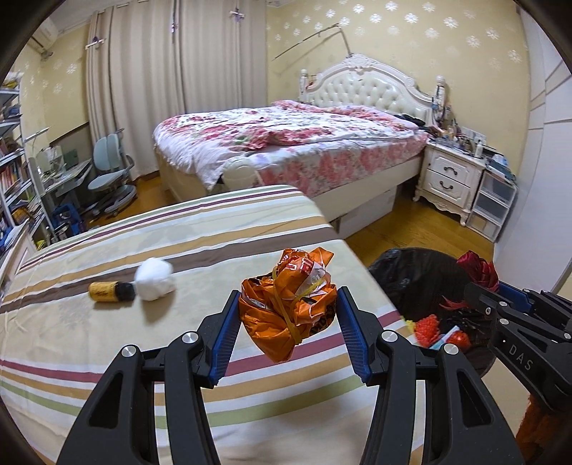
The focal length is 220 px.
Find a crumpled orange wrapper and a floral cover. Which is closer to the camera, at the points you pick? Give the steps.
Crumpled orange wrapper: at (290, 304), depth ~ 9.9 cm
Floral cover: at (286, 143), depth ~ 71.4 cm
Comparison: 9.9 < 71.4
Answer: crumpled orange wrapper
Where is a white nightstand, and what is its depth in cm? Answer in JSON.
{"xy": [450, 175], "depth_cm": 131.0}
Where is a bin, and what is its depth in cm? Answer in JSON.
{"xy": [411, 275], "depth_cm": 35.6}
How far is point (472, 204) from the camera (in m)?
1.282
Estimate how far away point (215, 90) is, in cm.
224.6
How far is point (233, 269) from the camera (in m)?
0.239
